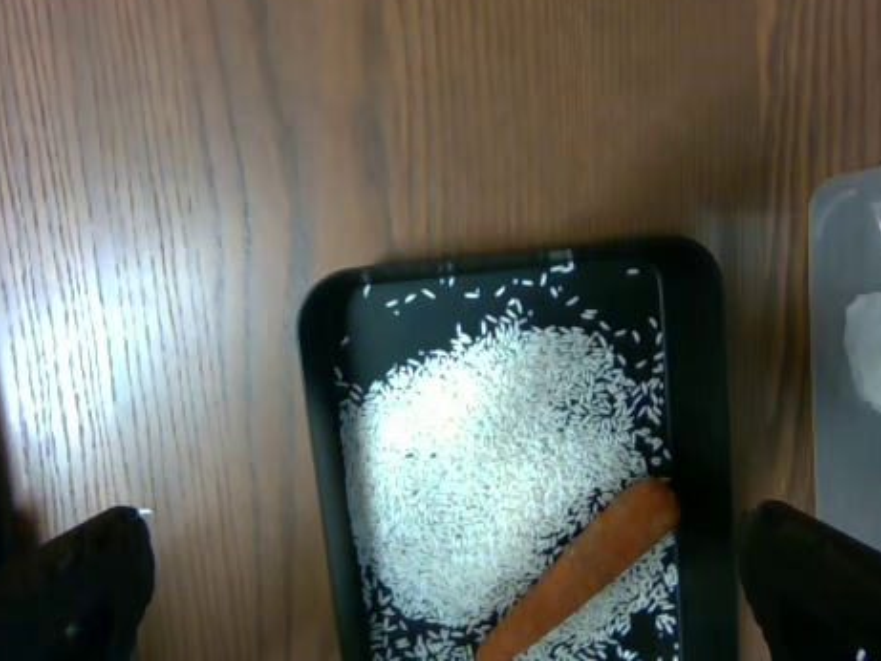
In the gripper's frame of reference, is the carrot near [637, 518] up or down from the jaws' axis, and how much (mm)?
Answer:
down 146 mm
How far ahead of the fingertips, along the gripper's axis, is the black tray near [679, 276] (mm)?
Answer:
208 mm
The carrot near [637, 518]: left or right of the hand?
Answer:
right
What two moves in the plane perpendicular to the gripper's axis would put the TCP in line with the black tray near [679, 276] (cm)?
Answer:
right 12 cm, down 4 cm
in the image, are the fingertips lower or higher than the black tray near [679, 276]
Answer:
lower
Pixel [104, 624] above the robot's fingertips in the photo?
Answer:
no
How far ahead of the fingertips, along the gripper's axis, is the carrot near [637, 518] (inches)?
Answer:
6 in
